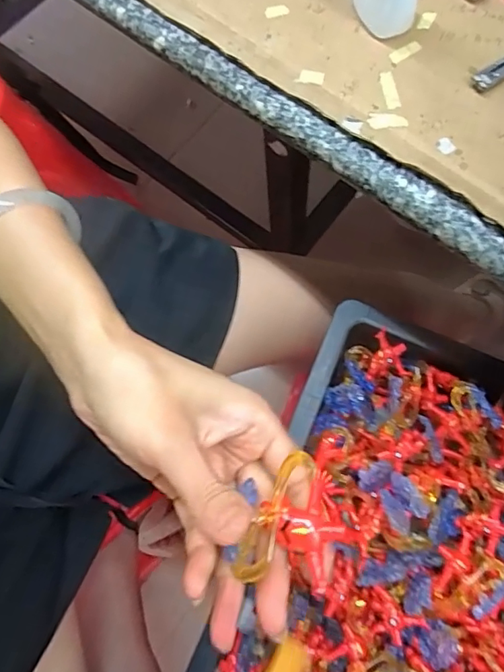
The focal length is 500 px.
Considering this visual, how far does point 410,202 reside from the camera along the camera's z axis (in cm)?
28.0

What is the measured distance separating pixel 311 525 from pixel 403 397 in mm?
226

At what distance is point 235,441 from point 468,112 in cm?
23.3

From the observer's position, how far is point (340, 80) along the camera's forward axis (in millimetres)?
289

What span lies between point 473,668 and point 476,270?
0.743 m

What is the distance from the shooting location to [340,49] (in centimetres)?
29.4

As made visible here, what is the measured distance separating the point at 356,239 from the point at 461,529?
73.1 cm

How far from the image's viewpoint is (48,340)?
0.262 m

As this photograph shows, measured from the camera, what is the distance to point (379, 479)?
1.382 ft

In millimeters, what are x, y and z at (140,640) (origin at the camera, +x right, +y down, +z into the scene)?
(-103, 298, 563)

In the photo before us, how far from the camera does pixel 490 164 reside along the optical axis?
0.882ft

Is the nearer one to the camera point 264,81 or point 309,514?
point 309,514

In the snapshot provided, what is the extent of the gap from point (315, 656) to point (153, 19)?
0.476 m

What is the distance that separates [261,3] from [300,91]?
0.074 m

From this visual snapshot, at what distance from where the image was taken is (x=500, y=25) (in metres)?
0.292

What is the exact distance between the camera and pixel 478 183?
0.267 m

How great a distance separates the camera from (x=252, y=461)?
0.830 ft

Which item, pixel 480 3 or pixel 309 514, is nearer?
pixel 309 514

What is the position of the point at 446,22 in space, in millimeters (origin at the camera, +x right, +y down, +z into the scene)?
(130, -207, 293)

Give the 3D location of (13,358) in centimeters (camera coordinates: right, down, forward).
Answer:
(-15.5, 1.0, 36.3)
